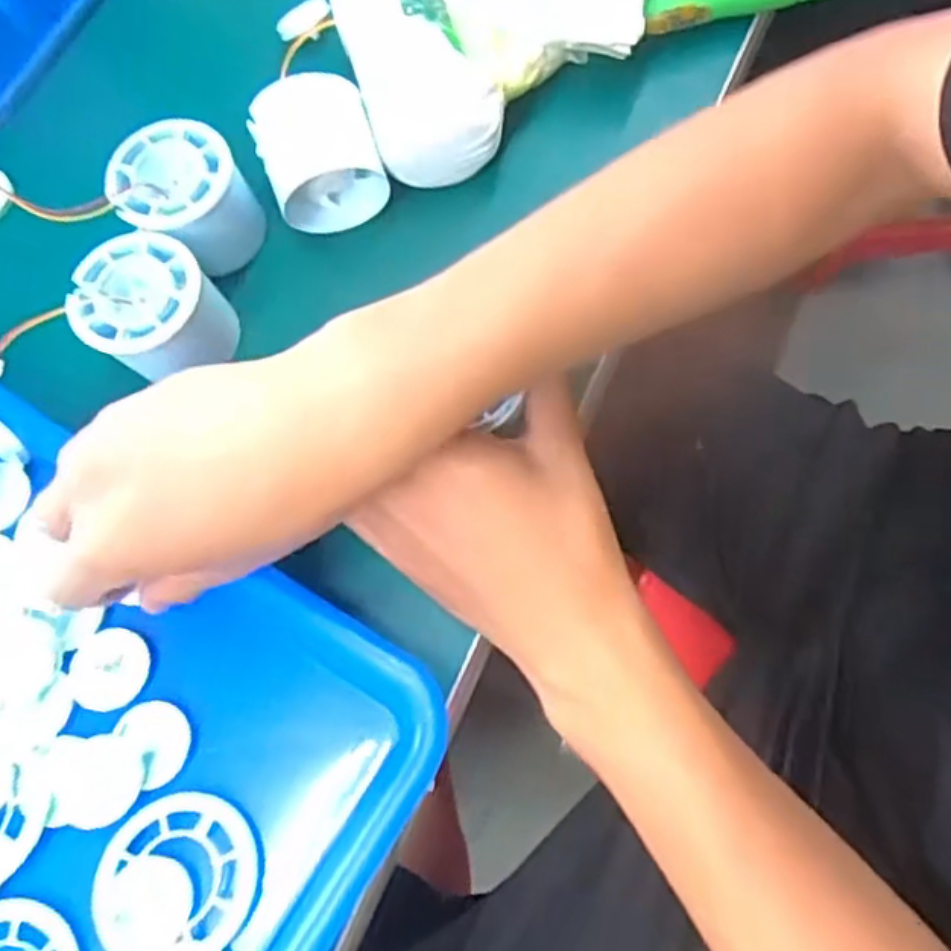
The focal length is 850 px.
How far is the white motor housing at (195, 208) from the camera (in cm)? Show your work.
Opposite edges: (118, 145), (264, 241)
Actual size ≈ 8.1 cm
Size in the image = √((264 - 118)² + (241 - 145)²) = 175 px
Depth = focal length · actual size / size in the image = 850 · 8.1 / 175 = 39.3 cm
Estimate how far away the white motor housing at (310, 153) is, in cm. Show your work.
Opposite edges: (290, 75), (344, 232)
Actual size ≈ 7.9 cm
Size in the image = √((344 - 290)² + (232 - 75)²) = 166 px
Depth = focal length · actual size / size in the image = 850 · 7.9 / 166 = 40.5 cm
